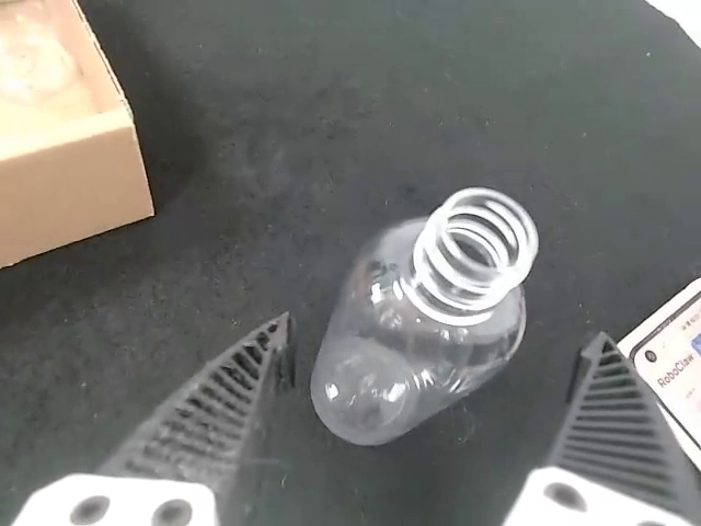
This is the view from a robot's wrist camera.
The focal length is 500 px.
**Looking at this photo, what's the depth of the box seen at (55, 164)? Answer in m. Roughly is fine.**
0.16 m.

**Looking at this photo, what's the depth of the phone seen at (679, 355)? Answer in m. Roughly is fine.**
0.21 m.

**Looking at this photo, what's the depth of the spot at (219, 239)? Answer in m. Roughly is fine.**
0.20 m.

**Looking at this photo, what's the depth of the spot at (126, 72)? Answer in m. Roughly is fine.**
0.24 m.

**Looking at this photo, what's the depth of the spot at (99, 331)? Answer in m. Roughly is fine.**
0.18 m.

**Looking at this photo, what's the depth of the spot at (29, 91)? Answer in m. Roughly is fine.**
0.22 m.

